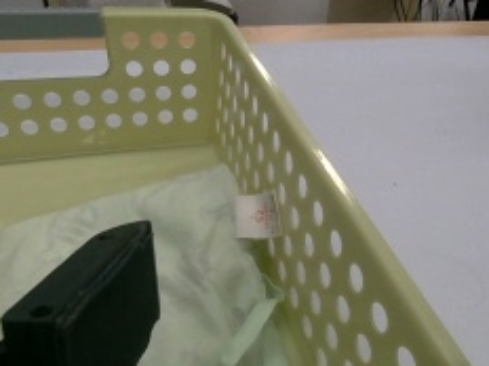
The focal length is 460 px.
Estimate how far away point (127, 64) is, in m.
0.254
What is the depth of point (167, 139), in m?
0.287
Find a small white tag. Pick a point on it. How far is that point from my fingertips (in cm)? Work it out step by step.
Where the fingertips would meet: at (328, 247), depth ~ 11.4 cm
Small white tag: at (256, 205), depth ~ 20.8 cm
Ahead = object depth - fingertip depth = 20.8 - 11.4 = 9.4 cm
Right of the fingertips ~ -2.5 cm
Down from the fingertips ~ -1.3 cm
Distance = sqrt(ahead**2 + right**2 + down**2) = sqrt(9.4**2 + (-2.5)**2 + (-1.3)**2) = 9.8 cm
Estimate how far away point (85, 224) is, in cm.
20.4
